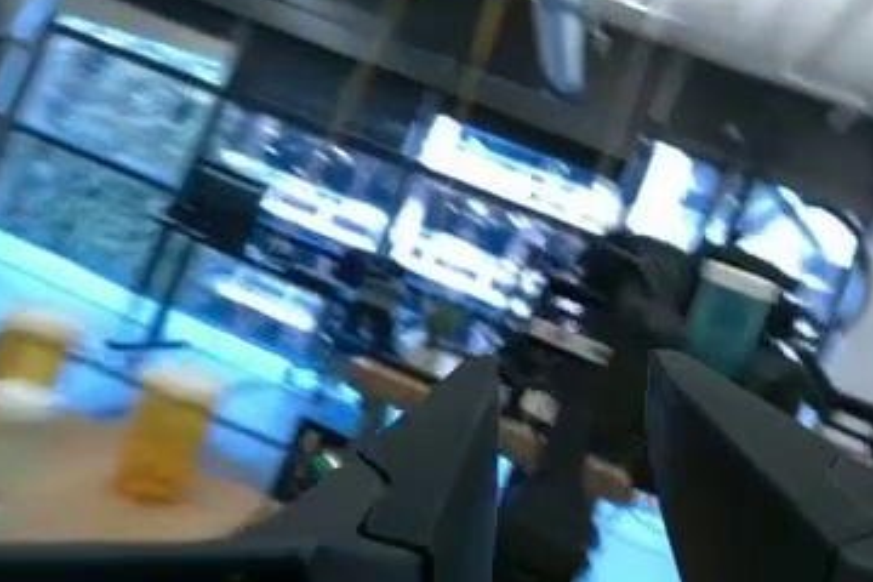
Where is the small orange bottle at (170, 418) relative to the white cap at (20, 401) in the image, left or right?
Right
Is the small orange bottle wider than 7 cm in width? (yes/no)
No
